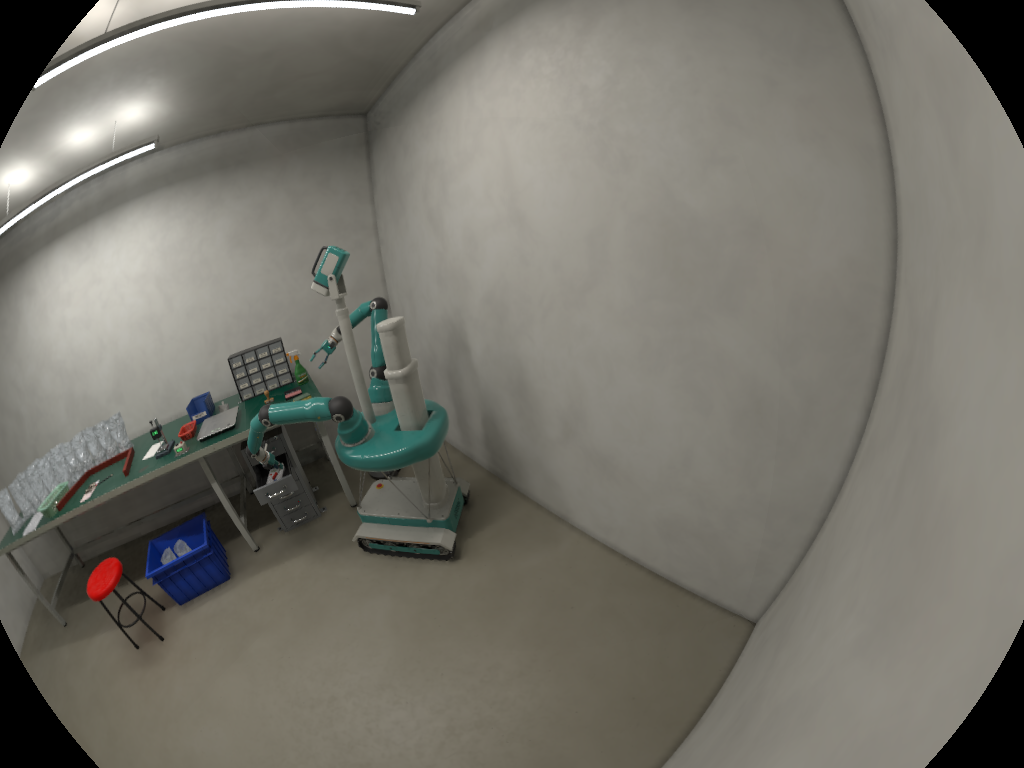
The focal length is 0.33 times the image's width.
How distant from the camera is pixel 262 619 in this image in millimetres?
1064

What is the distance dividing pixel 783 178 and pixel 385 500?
6.717 feet

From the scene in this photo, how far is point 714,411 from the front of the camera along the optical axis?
889mm

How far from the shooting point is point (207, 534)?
1.22m

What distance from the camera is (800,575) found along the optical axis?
2.108 ft

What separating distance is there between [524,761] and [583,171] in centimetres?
193.8

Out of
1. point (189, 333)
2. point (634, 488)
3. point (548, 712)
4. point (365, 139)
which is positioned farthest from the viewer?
point (365, 139)

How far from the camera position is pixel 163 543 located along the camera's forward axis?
43.74 inches

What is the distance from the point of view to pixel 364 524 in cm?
155.5

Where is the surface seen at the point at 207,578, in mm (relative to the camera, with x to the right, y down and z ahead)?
(-1714, 1095, 1132)

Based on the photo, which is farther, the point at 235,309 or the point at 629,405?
the point at 235,309

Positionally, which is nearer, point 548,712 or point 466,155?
point 548,712

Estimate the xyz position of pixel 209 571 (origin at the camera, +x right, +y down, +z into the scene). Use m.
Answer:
(-1.687, 1.046, 1.146)

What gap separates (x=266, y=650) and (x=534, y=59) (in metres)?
2.69

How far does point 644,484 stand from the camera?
1.19m

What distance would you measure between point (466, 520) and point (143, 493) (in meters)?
2.63

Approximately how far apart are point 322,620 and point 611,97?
2321 mm

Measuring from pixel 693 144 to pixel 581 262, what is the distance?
1.802 ft

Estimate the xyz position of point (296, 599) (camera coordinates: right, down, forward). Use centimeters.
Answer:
(-107.9, 107.9, 121.9)

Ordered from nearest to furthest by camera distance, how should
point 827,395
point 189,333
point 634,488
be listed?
1. point 827,395
2. point 634,488
3. point 189,333

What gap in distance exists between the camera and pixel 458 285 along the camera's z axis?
5.644 ft

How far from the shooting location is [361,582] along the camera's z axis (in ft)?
4.47

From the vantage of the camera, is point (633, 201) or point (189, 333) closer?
point (633, 201)
